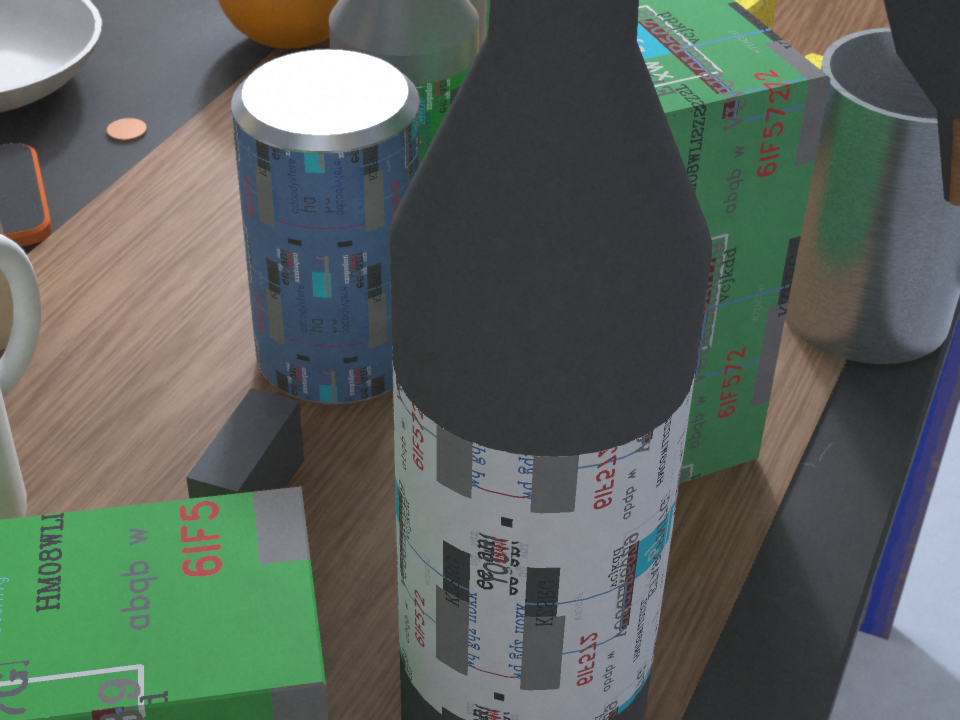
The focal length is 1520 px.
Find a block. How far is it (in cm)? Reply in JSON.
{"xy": [251, 449], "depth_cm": 52.6}
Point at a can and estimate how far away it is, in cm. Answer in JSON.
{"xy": [323, 217], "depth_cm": 52.7}
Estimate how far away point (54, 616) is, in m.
0.42
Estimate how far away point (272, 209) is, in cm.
53.1
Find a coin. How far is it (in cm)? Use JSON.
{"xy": [126, 130], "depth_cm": 73.8}
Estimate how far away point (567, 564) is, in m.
0.38
